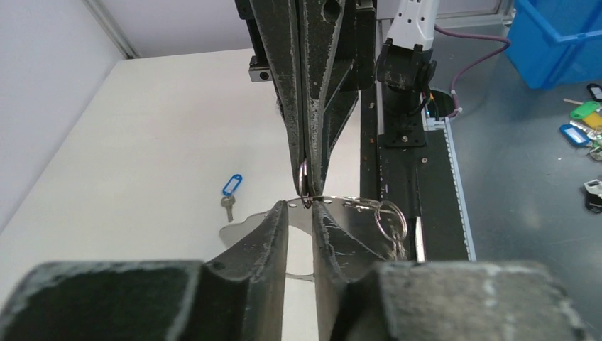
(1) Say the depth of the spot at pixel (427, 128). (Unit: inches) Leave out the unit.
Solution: 22.2
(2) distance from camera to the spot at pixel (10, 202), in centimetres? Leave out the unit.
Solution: 62.1
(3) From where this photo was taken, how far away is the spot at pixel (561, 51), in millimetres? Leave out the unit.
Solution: 498
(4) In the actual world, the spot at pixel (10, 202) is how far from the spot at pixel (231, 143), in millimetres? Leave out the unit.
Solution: 469
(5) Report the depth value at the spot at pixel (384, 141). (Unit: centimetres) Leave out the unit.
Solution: 56.0
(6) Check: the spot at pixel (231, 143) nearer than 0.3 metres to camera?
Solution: No
